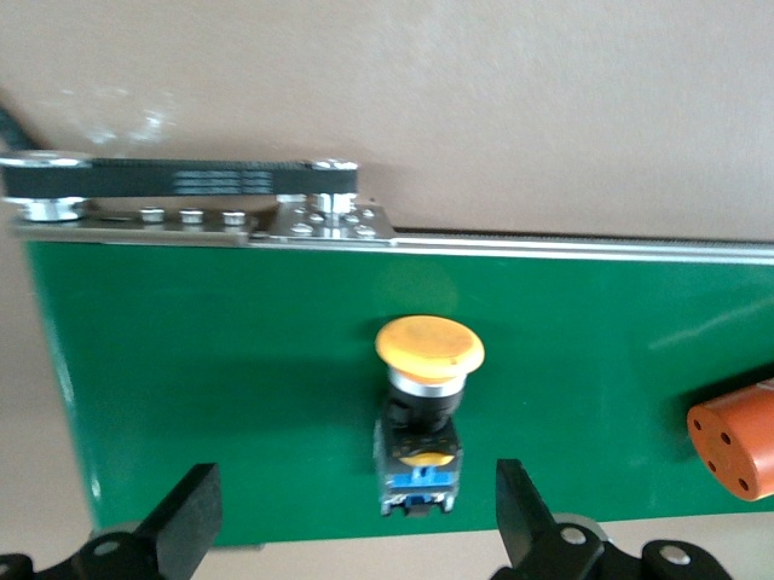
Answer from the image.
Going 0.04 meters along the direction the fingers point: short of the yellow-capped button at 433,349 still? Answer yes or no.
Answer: No
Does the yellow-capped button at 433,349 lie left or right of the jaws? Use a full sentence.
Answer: To grasp the yellow-capped button at 433,349, the jaws have to slide right.
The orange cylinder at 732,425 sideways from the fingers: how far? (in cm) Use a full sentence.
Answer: I need to move sideways to line up with the orange cylinder at 732,425, and the move is 16.1 centimeters to the right.
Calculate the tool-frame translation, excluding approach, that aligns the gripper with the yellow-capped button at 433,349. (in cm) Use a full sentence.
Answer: Move the gripper 2.7 centimeters to the right and 4.0 centimeters up.
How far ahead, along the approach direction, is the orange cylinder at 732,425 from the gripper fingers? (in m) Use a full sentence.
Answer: In the gripper's forward direction, the gap from the tips to the orange cylinder at 732,425 measures 0.041 meters.
